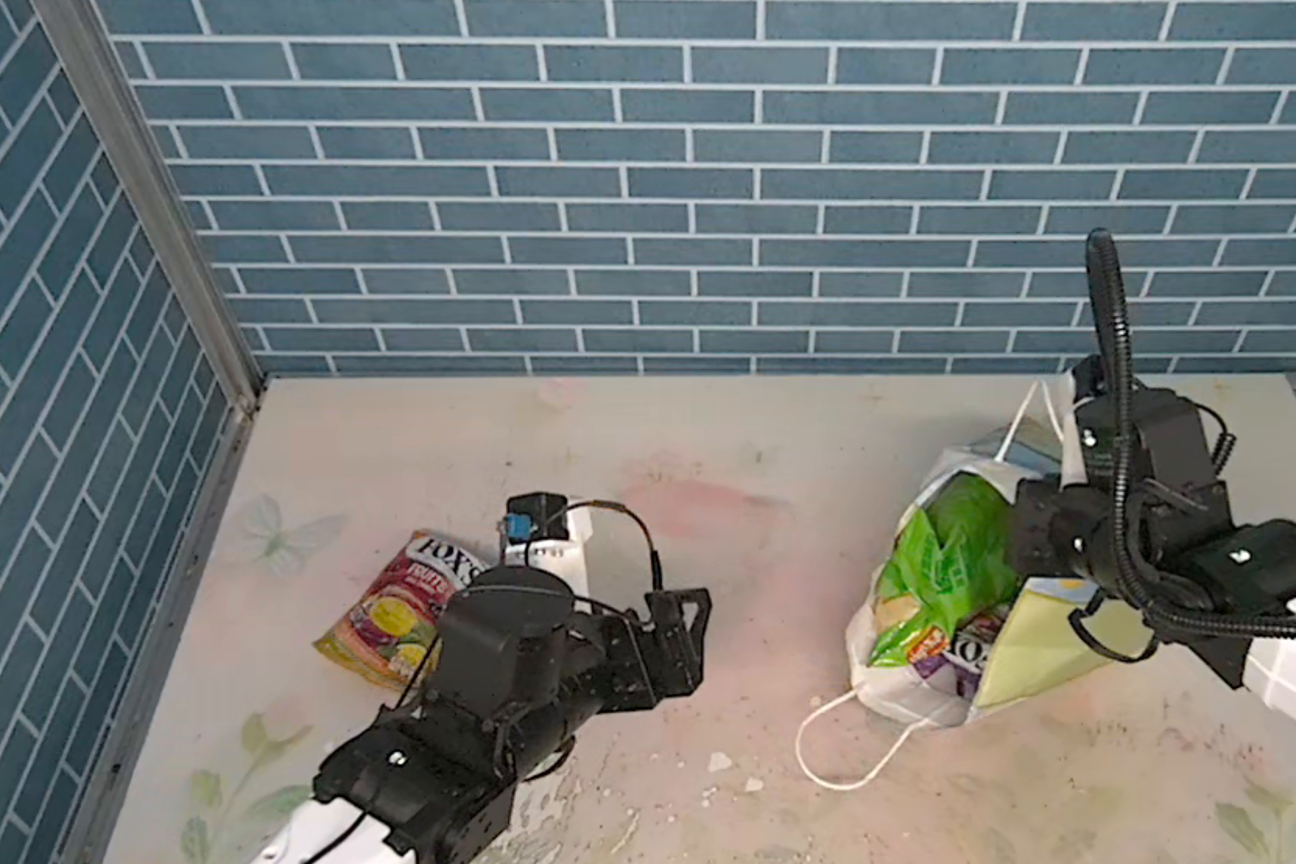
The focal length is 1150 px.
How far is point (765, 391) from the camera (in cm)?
125.1
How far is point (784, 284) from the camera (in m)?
1.185
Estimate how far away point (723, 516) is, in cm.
113.3
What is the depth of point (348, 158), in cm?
107.5
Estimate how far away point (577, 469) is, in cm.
117.7
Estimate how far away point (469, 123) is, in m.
1.051
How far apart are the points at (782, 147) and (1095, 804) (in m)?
0.639
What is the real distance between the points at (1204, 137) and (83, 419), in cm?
103.6
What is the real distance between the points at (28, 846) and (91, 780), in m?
0.091
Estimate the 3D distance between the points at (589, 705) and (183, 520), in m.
0.692
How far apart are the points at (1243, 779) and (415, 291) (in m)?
0.915
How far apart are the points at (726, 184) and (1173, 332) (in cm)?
51.3
